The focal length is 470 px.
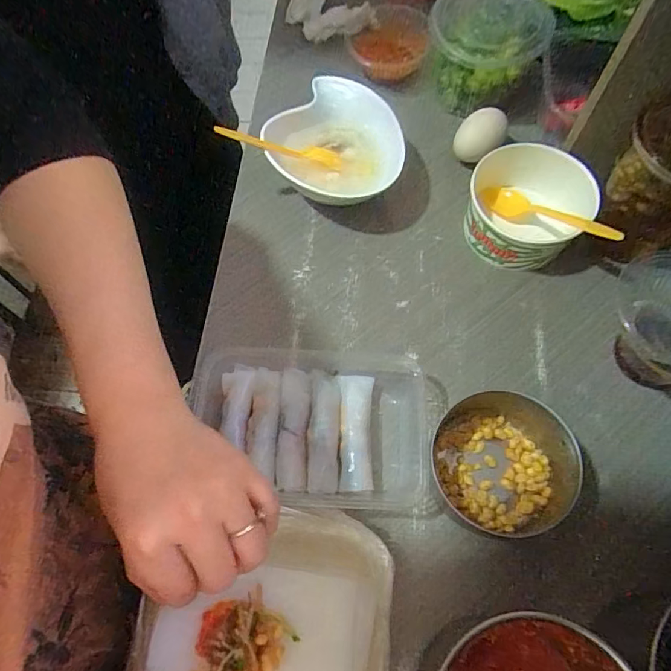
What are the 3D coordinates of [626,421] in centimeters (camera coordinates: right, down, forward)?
(23.1, 7.1, 37.3)

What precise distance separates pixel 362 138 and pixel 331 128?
1.32 inches

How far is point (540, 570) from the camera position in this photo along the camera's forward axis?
315 mm

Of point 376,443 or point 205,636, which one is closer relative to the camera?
point 205,636

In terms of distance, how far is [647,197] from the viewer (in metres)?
0.398

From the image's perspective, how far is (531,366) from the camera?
0.397m

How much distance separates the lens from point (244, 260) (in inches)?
17.20

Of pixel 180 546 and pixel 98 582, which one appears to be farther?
pixel 98 582

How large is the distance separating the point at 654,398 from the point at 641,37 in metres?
0.262

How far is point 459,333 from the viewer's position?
1.342ft

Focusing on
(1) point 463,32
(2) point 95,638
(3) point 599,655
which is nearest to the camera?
(3) point 599,655

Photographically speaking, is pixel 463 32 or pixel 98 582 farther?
pixel 463 32

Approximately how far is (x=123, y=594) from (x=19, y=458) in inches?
6.69

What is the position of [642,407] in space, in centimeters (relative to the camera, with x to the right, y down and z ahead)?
(24.6, 6.0, 37.8)

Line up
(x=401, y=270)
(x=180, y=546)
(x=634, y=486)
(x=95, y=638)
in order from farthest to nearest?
1. (x=401, y=270)
2. (x=634, y=486)
3. (x=95, y=638)
4. (x=180, y=546)

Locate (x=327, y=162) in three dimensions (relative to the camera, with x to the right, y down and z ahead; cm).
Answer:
(-0.8, -15.6, 45.7)

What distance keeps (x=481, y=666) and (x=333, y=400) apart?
0.201 m

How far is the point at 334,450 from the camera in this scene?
1.113 ft

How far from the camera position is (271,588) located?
10.44 inches

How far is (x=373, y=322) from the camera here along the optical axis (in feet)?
1.352

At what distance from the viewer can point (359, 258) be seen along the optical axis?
444 mm

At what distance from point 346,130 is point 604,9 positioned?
0.352 metres

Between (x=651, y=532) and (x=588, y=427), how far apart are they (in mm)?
84
